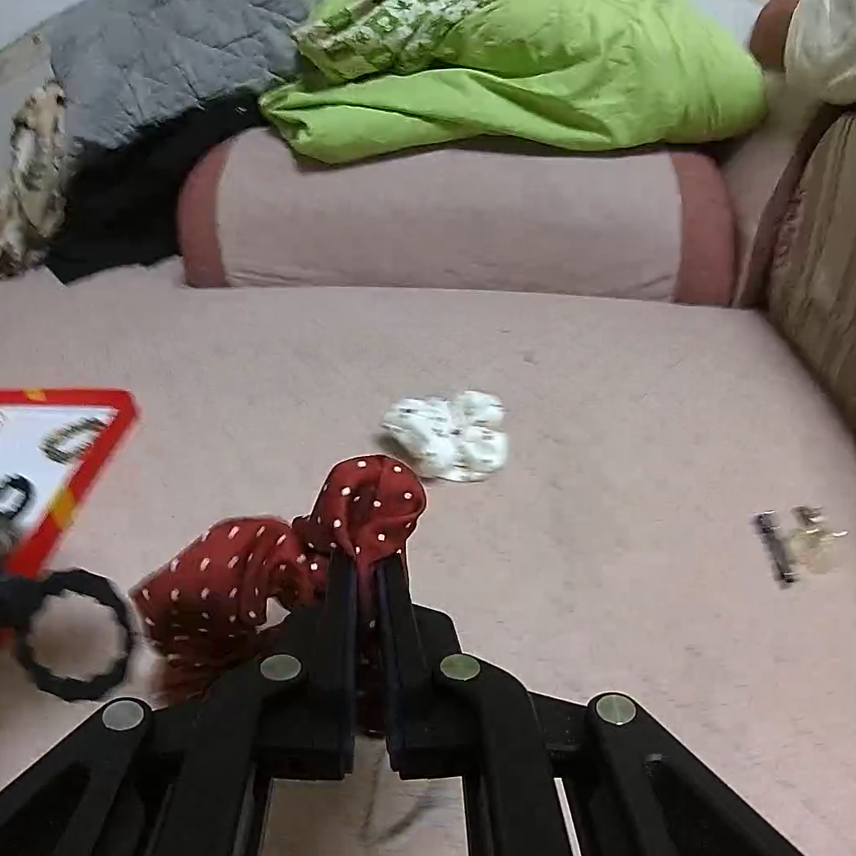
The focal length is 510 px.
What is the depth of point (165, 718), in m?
0.069
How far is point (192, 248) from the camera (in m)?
0.681
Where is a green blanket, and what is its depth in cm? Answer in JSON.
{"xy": [468, 46], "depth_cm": 47.4}
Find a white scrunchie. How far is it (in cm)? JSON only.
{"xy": [449, 436], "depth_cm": 33.7}
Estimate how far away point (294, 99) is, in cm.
56.3
